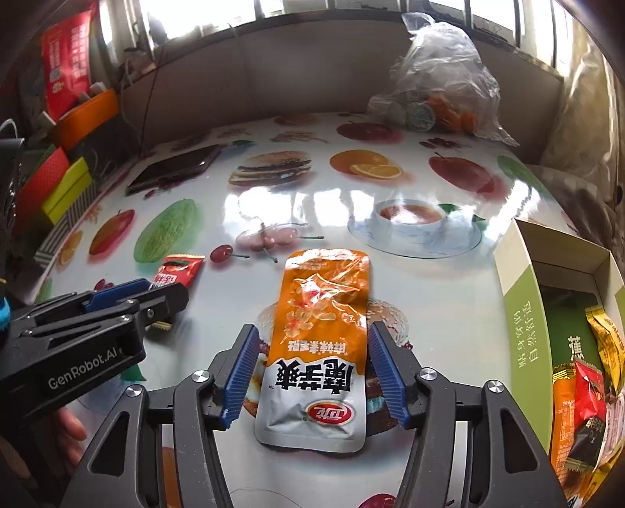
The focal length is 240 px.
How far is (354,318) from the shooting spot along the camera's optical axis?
12.5 cm

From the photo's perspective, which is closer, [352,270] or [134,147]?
[352,270]

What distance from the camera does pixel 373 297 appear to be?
0.139m

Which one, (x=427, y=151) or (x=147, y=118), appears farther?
(x=147, y=118)

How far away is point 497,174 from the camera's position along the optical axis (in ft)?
0.704

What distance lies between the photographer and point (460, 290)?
0.132 m

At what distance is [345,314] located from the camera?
0.126 meters

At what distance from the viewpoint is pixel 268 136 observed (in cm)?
32.5

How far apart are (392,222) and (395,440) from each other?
0.149 meters

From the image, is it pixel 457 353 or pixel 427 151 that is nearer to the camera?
pixel 457 353

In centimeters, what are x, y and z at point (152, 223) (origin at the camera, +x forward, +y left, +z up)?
(22.1, 17.5, 4.7)

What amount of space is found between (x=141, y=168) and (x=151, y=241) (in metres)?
0.283

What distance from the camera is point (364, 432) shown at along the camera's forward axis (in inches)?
3.57

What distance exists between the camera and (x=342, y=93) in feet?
1.230

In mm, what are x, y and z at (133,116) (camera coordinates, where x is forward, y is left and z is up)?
(375, 433, 363)

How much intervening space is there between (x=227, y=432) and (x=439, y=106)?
0.435 meters

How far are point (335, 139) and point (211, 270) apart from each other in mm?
237

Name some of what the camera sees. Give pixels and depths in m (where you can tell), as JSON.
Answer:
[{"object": "orange pouch", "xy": [324, 335], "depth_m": 0.119}, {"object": "desk", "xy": [449, 297], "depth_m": 0.130}, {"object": "clear plastic bag", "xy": [441, 86]}, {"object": "open green-and-white cardboard box", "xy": [519, 313]}]
